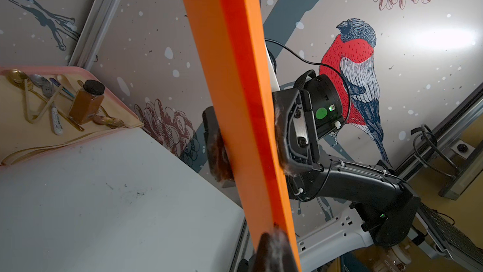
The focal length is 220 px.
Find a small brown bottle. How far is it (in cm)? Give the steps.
Position in the image: (88, 99)
Edges: (78, 123), (96, 81)
Size in pixels = √((96 - 78)² + (123 - 81)²) = 46 px
Actual size ≈ 11.6 cm
Depth = focal length × actual size / size in pixels = 220 × 11.6 / 46 = 55.5 cm
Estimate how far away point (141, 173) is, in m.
0.59
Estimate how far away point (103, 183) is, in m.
0.51
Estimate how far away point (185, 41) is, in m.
0.69
